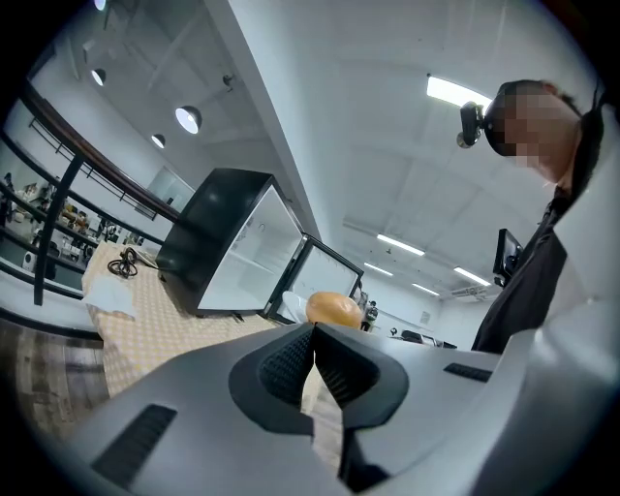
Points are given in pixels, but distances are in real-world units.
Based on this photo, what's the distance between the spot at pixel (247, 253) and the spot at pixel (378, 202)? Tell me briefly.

roughly 3.58m

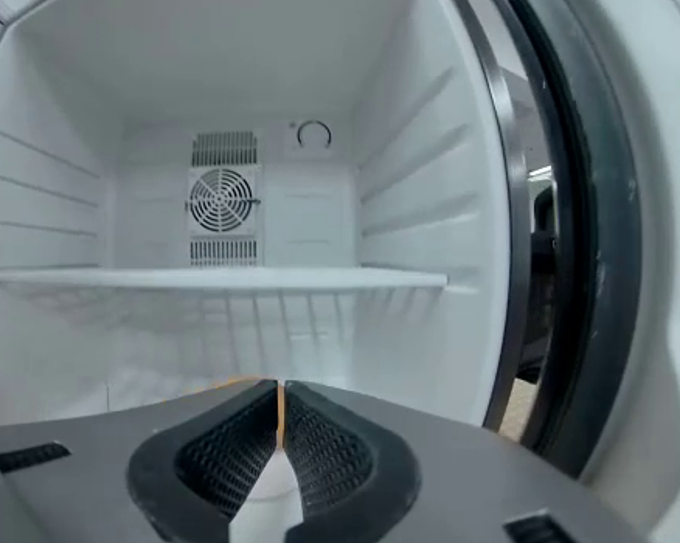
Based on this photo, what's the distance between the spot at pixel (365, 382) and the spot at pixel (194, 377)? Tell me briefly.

roughly 0.23m

